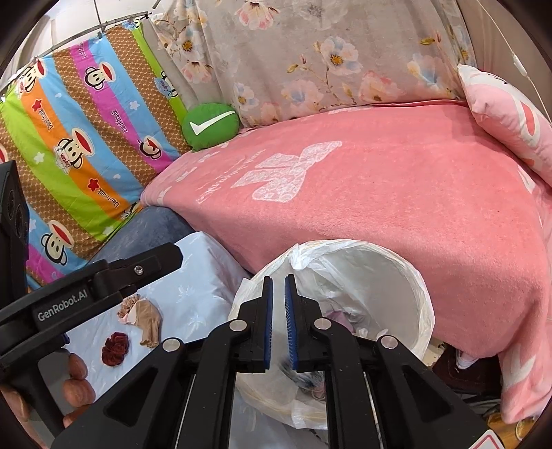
Am I right that the surface at (237, 327) is closer to the camera than the surface at (153, 166), or not? Format: JSON
Answer:
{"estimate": true}
What is the distance between the camera and the surface at (328, 169)? Report lengths in metres. Roughly is fine. Format: JSON
Answer:
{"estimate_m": 0.42}
How far away does the surface at (271, 405) sit from the point where this was shot? Report lengths in metres. Roughly is fine. Format: JSON
Answer:
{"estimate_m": 0.16}
which one closer to camera, the surface at (406, 306) or the surface at (458, 274)? Format: JSON
Answer:
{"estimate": "surface at (458, 274)"}
How far is the surface at (458, 274) from the surface at (406, 306)? Report lengths in metres. Roughly is fine. Format: JSON
Answer:
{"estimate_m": 0.08}
